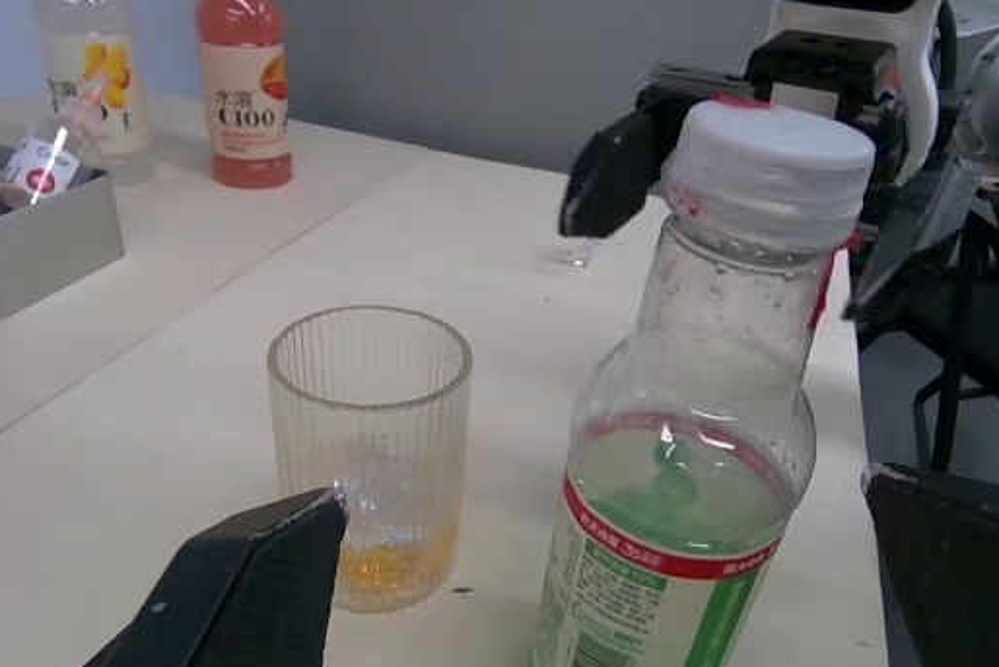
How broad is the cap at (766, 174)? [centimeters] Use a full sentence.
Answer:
The span of the cap at (766, 174) from edge to edge is 3.8 cm.
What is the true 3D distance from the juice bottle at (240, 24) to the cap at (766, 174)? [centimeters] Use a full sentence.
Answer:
Between the juice bottle at (240, 24) and the cap at (766, 174), the distance is 54.1 cm.
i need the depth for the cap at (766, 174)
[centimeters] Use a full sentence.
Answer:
The estimated depth of the cap at (766, 174) from the camera is 14.7 cm.
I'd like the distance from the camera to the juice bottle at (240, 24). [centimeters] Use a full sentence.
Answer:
The juice bottle at (240, 24) sits 55.4 cm from the camera.
